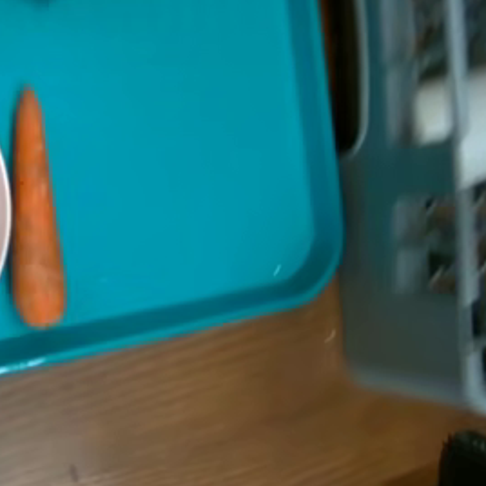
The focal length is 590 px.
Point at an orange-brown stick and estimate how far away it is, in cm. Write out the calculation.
Location: (38, 267)
Edge pixels: (21, 97), (42, 326)
Apparent span = √((42 - 21)² + (326 - 97)²) = 230 px
Actual span ≈ 12.6 cm
Depth = focal length × actual span / apparent span = 590 × 12.6 / 230 = 32.3 cm
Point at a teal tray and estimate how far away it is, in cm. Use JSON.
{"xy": [162, 46], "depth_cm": 36.9}
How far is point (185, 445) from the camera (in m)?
0.381
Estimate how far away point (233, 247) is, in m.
0.392
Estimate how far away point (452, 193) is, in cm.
34.7
